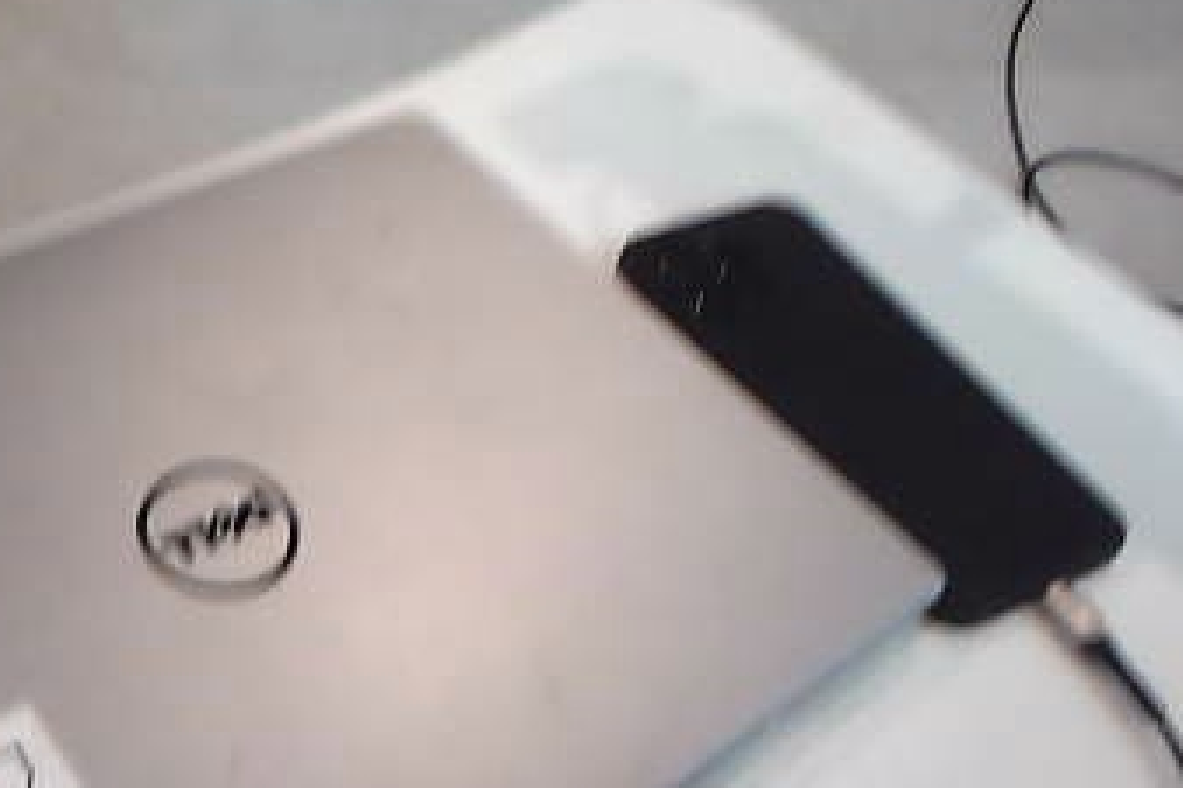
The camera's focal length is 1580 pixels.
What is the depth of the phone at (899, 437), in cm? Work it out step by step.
True size ≈ 15.8 cm
Edge pixels: (688, 226), (1049, 588)
Apparent size = √((1049 − 688)² + (588 − 226)²) = 511 px
Depth = focal length × true size / apparent size = 1580 × 15.8 / 511 = 48.9 cm
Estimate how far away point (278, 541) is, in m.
0.394
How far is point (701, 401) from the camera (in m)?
0.461
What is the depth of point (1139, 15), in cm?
221.8
